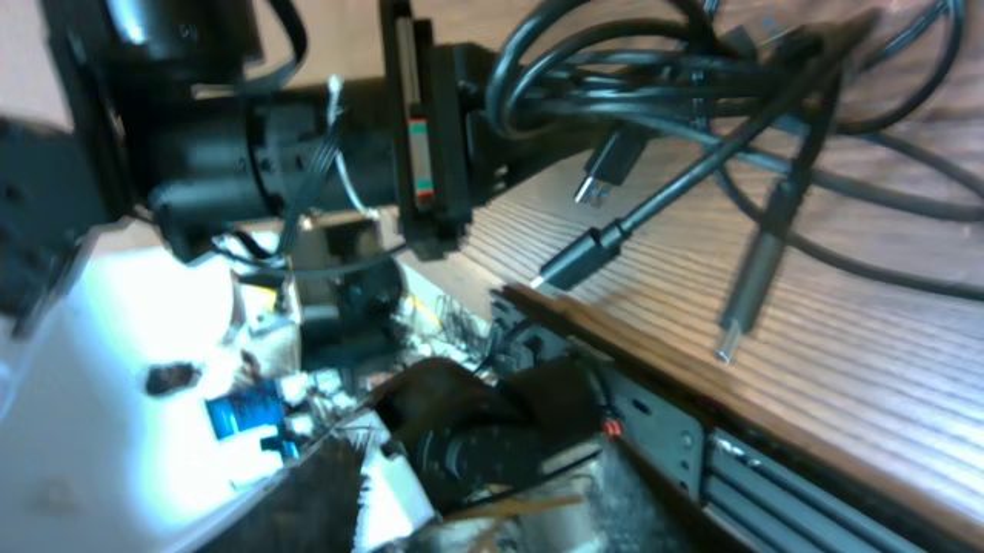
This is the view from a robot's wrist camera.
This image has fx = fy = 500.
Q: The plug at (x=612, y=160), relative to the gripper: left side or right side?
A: right
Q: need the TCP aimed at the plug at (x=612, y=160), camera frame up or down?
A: up
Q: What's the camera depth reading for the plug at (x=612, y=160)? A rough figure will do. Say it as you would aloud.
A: twenty centimetres
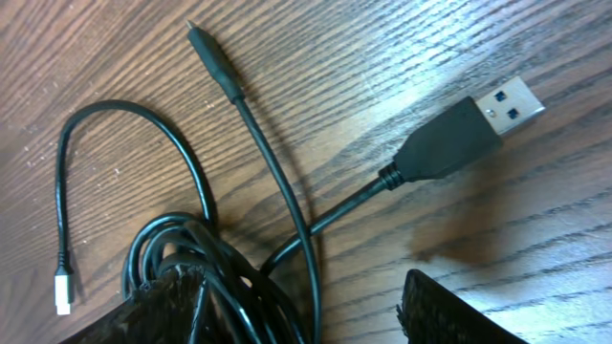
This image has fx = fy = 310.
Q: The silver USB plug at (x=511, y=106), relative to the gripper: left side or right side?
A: right
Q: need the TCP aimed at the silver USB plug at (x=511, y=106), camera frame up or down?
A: up
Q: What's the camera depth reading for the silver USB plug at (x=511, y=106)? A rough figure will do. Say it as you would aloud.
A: nine centimetres
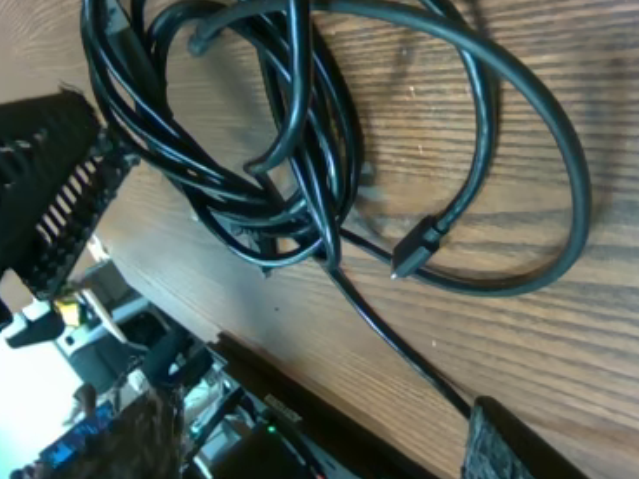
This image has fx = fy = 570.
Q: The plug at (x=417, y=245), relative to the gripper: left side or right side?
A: right
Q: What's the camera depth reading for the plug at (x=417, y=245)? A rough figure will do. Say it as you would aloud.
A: eighteen centimetres
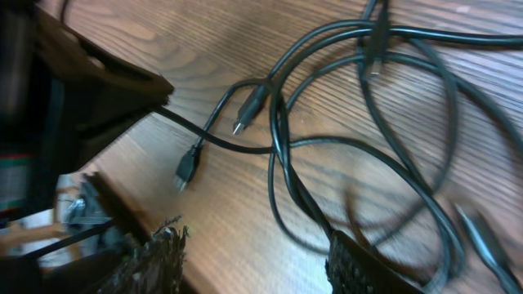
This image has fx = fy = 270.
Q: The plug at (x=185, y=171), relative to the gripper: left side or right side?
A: left
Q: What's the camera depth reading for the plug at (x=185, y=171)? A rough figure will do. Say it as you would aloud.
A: twenty-five centimetres
